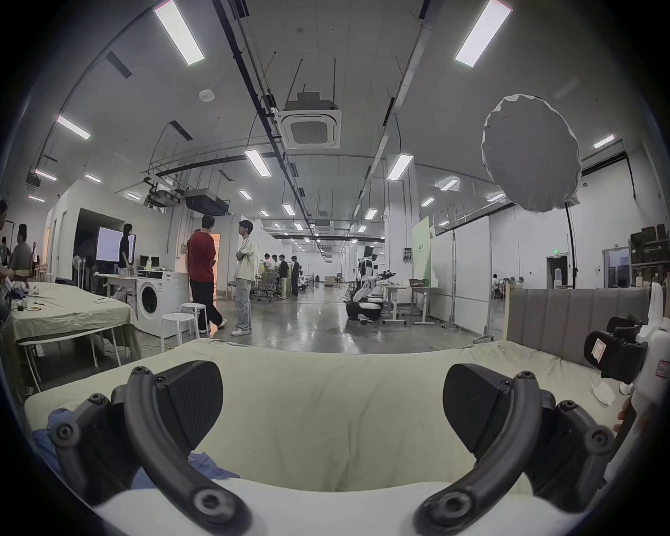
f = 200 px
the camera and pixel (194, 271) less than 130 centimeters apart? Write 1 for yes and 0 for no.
0
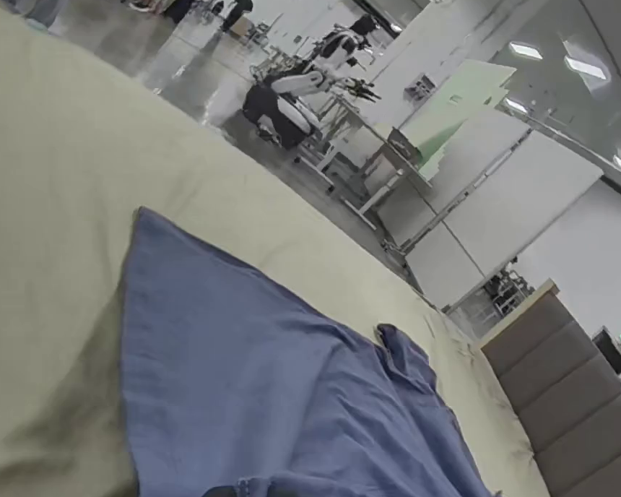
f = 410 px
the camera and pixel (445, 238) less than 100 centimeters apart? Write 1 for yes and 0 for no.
0
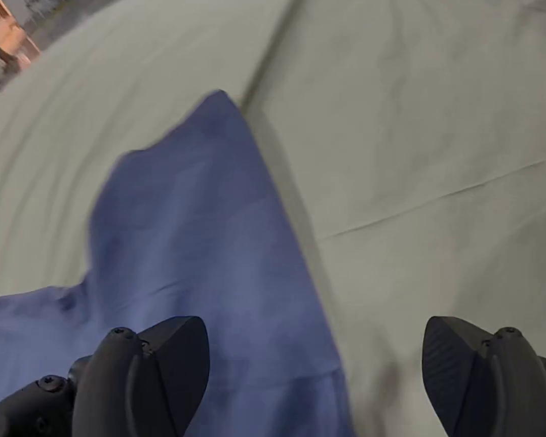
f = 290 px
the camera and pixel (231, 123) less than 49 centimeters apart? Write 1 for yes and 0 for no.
1
